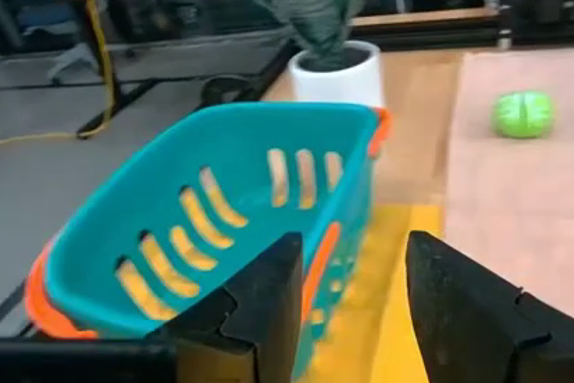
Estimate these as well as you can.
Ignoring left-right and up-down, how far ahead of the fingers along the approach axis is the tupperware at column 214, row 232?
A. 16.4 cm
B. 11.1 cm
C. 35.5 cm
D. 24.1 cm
D. 24.1 cm
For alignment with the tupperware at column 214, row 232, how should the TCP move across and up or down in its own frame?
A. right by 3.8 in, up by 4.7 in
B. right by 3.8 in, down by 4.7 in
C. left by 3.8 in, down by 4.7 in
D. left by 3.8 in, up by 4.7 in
C. left by 3.8 in, down by 4.7 in
